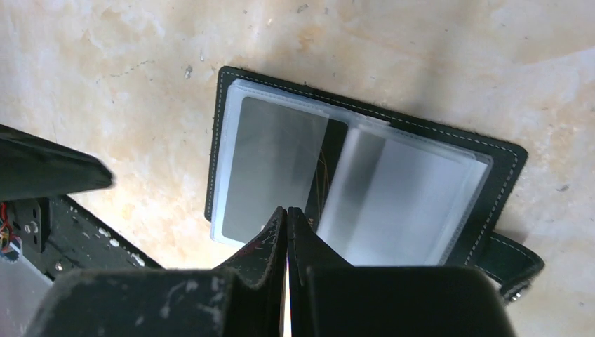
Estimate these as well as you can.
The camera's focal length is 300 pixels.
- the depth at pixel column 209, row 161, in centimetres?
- 20.6 centimetres
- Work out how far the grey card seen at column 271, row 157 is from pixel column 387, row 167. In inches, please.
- 2.6 inches
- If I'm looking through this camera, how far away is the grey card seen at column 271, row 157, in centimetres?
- 17.5 centimetres
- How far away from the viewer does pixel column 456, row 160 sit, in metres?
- 0.136 metres
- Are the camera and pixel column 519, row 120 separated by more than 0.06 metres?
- yes
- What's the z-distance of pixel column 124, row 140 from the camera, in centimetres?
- 24.0 centimetres
